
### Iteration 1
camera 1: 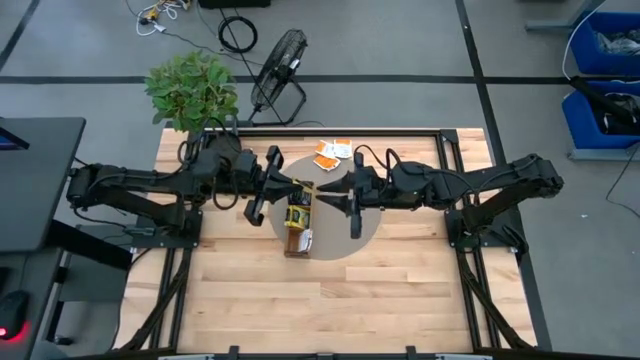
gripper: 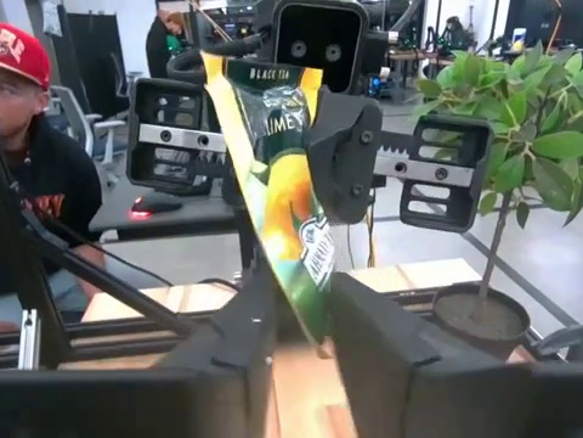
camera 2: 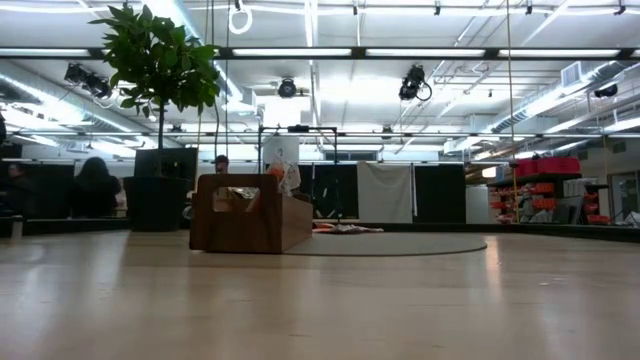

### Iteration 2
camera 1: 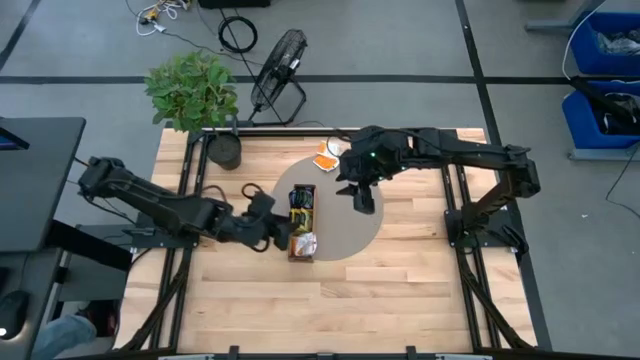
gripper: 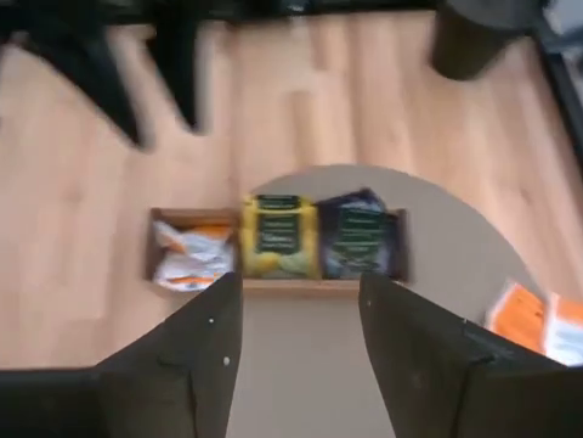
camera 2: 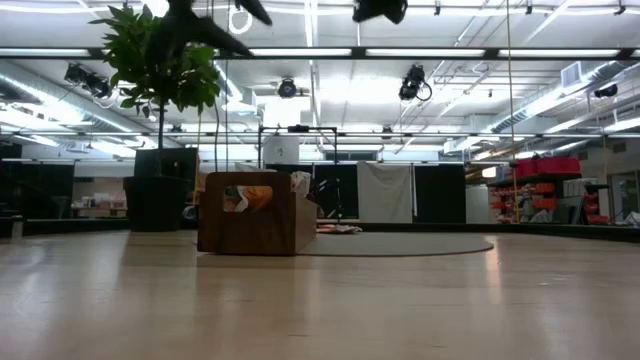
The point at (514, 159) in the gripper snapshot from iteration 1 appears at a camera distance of 39.2 cm.
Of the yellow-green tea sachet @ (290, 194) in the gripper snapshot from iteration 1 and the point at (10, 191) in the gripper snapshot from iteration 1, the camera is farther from the point at (10, 191) in the gripper snapshot from iteration 1.
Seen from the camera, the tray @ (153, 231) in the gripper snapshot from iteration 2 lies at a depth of 35.9 cm.
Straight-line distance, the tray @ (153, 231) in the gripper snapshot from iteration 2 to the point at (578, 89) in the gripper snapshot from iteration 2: 51.7 cm.
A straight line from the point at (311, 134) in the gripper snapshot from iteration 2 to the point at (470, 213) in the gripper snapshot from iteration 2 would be 20.0 cm long.
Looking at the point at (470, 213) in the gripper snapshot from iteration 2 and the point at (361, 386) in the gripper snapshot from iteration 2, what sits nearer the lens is the point at (361, 386) in the gripper snapshot from iteration 2.
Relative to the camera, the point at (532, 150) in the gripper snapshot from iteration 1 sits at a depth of 38.4 cm.
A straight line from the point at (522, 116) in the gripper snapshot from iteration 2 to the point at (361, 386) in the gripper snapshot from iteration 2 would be 37.3 cm long.
